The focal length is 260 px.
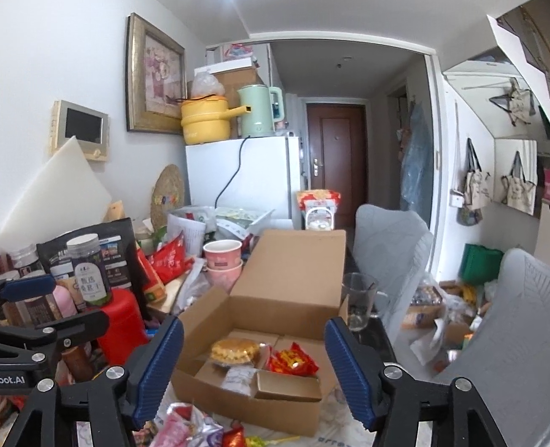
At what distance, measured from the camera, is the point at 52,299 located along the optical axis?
29.5 cm

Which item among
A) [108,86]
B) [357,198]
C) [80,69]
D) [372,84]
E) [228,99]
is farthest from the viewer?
[357,198]

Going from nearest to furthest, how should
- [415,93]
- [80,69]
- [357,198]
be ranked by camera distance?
[80,69]
[415,93]
[357,198]

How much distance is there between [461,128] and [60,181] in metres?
2.277

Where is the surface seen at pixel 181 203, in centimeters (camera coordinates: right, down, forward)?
(-33.5, -7.8, 89.6)

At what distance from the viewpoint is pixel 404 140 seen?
2068mm

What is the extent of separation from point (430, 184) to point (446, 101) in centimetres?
67.5

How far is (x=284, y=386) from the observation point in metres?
0.310

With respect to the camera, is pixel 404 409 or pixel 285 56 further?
pixel 285 56

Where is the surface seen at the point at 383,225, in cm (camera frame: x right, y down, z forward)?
(36.7, 0.1, 82.8)

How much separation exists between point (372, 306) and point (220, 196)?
822mm

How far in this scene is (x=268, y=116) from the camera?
3.526ft

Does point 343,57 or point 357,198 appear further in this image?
point 357,198

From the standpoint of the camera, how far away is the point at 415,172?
6.183ft

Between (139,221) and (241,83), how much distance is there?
821 millimetres

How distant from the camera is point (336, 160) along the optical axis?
3812 mm

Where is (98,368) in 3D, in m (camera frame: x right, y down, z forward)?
(-0.355, 0.286, 0.375)

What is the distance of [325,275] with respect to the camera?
536 millimetres

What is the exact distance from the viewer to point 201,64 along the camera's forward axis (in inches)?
55.35

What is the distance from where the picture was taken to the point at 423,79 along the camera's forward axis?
1.597 meters

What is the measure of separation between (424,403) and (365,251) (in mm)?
847

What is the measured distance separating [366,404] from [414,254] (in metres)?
0.567

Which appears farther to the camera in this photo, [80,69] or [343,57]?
[343,57]
